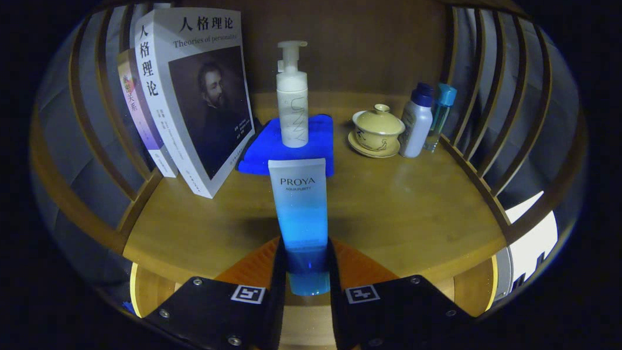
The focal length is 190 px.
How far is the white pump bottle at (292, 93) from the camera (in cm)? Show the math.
Actual size ≈ 4.1 cm
Edges: (276, 94), (307, 93)
Apparent size = √((307 - 276)² + (94 - 93)²) = 31 px
Depth = focal length · actual size / apparent size = 190 · 4.1 / 31 = 25.1 cm
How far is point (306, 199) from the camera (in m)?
0.105
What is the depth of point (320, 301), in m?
0.129
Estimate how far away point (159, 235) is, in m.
0.171
